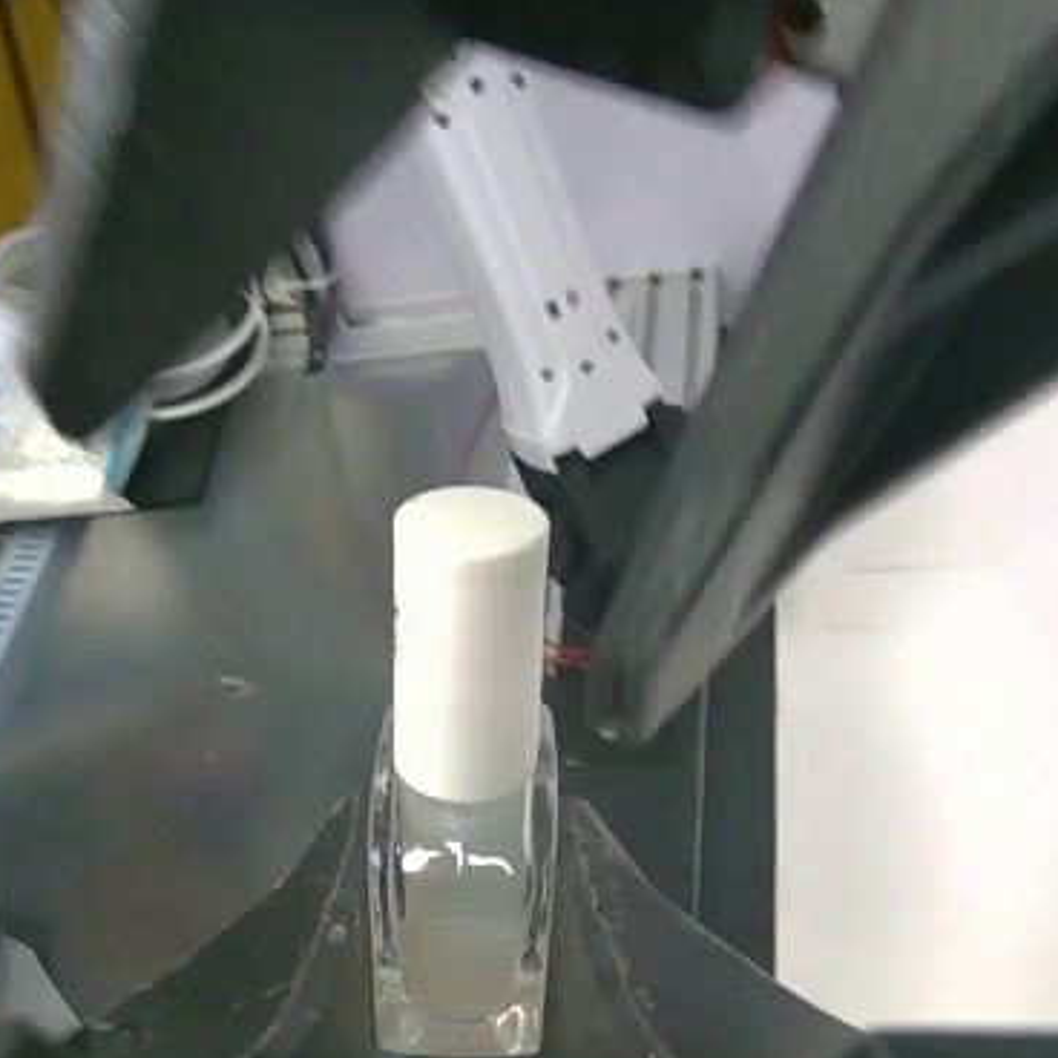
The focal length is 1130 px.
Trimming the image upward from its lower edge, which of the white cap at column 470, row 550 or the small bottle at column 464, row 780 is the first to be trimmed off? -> the small bottle
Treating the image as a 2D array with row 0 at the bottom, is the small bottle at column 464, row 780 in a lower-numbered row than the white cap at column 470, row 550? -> yes
